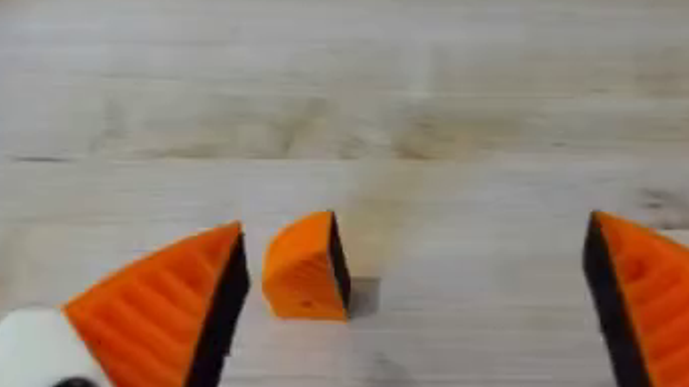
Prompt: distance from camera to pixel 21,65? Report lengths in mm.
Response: 504

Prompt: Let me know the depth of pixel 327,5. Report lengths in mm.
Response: 507

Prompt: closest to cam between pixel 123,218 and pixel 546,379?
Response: pixel 546,379

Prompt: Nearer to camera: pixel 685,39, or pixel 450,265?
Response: pixel 450,265

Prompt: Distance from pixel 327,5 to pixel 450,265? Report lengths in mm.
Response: 211

